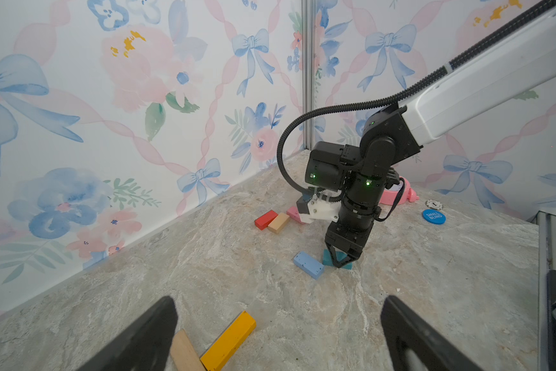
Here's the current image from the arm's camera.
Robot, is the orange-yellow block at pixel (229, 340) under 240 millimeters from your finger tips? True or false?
False.
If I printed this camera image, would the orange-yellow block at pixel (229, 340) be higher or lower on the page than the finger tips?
Lower.
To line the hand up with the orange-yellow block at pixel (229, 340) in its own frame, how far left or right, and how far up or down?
80 millimeters left and 275 millimeters down.
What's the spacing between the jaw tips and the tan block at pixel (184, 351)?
Approximately 341 millimeters.
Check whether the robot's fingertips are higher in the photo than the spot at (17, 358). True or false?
True.
